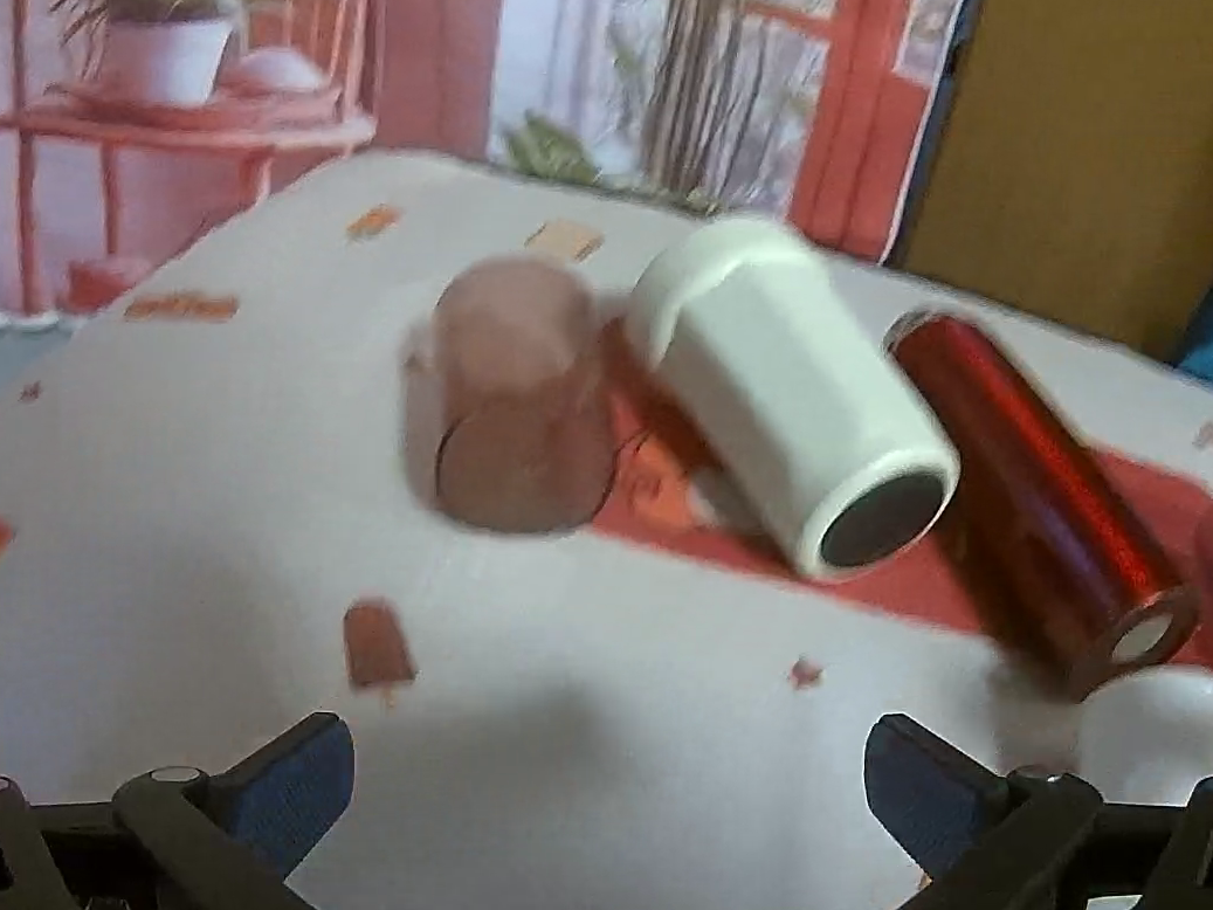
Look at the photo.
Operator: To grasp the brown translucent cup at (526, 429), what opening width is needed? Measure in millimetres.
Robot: That'd be about 57 mm.
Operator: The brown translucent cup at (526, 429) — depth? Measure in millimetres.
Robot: Maybe 289 mm.
